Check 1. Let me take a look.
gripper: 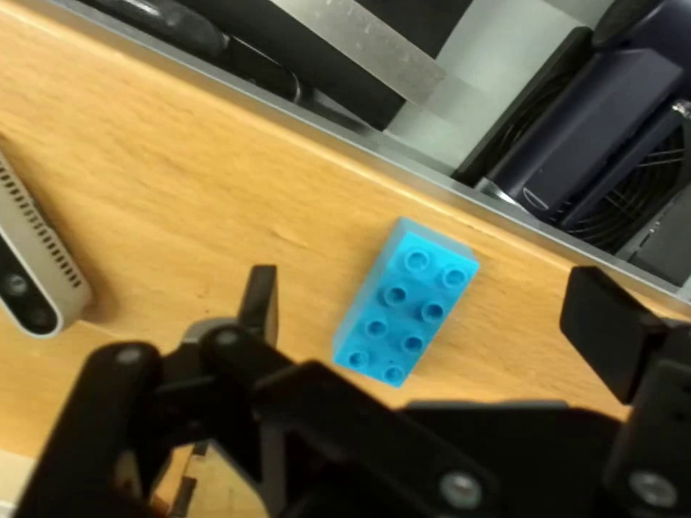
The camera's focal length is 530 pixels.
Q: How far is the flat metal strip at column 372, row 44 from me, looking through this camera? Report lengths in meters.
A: About 0.311 metres.
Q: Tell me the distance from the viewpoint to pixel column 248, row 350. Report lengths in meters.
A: It's roughly 0.109 metres from the lens.
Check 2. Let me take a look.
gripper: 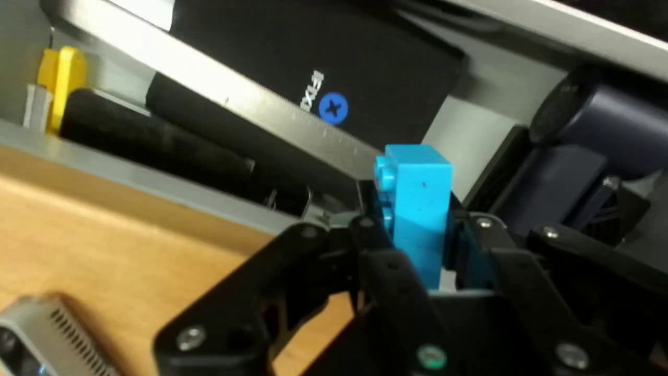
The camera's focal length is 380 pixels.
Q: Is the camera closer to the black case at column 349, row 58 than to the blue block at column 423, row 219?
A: No
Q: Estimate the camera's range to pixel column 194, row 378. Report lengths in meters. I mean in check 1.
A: Around 0.109 metres.
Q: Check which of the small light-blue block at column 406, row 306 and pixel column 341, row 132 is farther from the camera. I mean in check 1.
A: Pixel column 341, row 132 is deeper.
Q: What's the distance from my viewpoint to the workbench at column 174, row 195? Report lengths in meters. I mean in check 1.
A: It's roughly 0.225 metres from the lens.
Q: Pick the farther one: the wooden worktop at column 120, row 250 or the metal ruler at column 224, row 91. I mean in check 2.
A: It's the metal ruler.
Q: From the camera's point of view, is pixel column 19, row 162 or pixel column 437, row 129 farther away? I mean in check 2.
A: Pixel column 437, row 129 is farther.
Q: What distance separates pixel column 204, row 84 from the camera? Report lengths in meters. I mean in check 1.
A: 0.216 metres, roughly.
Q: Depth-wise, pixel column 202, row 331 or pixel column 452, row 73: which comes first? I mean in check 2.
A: It looks like pixel column 202, row 331 is nearer.
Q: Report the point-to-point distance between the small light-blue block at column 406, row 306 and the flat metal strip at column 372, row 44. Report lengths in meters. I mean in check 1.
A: Close to 0.169 metres.
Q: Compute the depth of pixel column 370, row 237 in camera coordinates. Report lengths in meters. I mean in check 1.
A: Estimated at 0.233 metres.
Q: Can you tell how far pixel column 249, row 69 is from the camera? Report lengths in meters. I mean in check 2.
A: It's roughly 0.286 metres from the lens.
